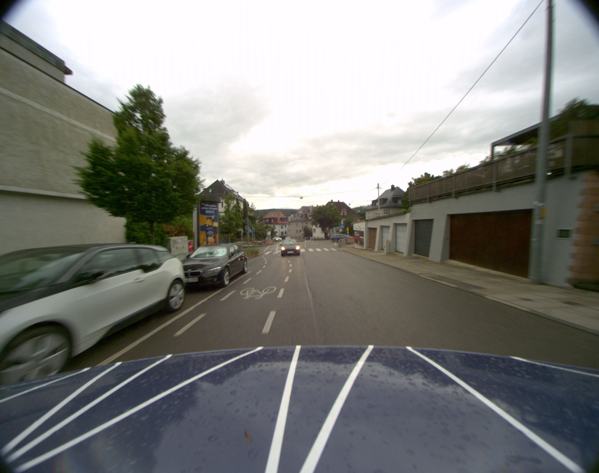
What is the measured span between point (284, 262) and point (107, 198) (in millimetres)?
9464

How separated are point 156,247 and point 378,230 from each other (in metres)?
17.8

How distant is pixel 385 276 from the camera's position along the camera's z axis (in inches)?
350

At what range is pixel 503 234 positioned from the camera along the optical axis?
7.78 meters

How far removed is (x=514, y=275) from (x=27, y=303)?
11.6 m

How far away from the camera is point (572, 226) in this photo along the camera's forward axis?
218 inches

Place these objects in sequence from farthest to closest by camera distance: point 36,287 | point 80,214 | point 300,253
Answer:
point 300,253, point 80,214, point 36,287

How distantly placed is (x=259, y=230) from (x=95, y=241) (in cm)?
3302

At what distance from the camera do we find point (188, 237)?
1674 centimetres

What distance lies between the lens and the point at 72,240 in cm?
845

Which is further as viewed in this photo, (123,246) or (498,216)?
(123,246)

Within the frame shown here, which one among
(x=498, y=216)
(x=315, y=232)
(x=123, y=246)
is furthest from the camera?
(x=315, y=232)

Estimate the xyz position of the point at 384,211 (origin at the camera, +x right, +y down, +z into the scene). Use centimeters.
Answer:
(2197, -641, 5516)

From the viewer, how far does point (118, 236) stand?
10549 mm

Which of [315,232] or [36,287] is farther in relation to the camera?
[315,232]

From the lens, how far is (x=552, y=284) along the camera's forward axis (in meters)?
5.87

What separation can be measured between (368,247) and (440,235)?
1325cm

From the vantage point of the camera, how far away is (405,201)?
5009cm

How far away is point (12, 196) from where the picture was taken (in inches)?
265

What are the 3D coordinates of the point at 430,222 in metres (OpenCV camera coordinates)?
(7.64, -0.80, 12.55)

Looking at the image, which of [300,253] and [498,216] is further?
[300,253]

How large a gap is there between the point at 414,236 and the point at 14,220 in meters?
18.0

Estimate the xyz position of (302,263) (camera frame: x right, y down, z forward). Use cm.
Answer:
(20, 169, 1353)
